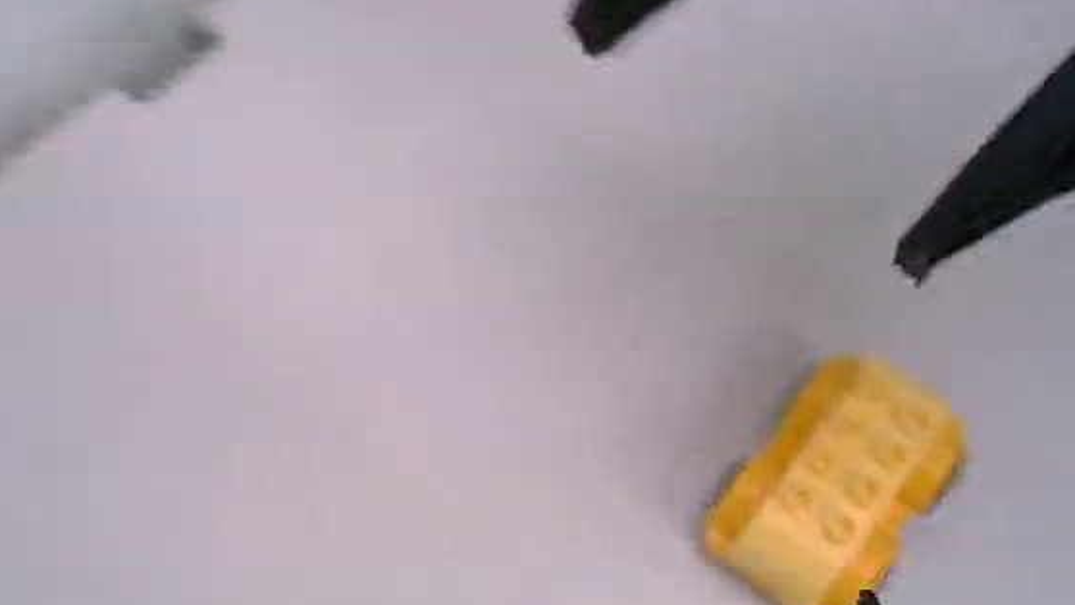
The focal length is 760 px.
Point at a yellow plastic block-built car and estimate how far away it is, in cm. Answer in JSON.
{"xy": [867, 447], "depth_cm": 24.8}
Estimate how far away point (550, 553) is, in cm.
28.4
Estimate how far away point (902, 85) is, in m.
0.362
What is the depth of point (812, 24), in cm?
38.4
